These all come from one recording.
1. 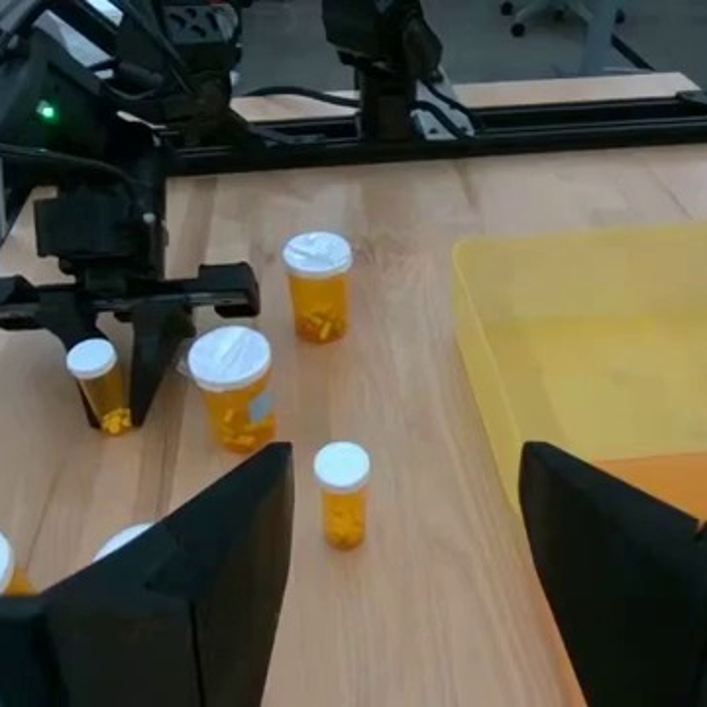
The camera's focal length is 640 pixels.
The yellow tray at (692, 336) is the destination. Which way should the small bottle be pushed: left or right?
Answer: Right
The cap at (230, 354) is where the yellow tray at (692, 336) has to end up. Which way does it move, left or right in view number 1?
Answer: Left
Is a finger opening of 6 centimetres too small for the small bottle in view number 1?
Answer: No
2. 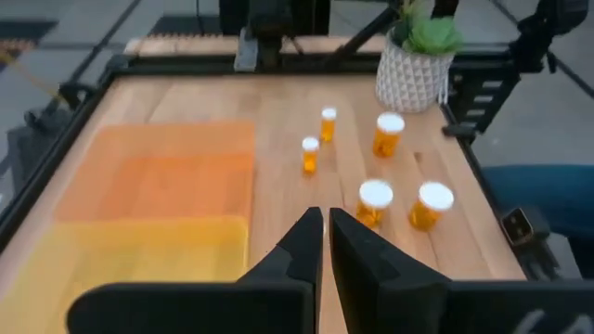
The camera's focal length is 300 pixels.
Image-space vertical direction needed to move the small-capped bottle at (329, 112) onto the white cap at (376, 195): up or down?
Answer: Down
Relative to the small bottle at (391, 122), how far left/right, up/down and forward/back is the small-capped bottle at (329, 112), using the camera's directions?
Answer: 10.0 centimetres left, 2.0 centimetres up and 2.6 centimetres forward
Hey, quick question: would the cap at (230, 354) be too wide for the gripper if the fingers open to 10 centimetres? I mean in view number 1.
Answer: No
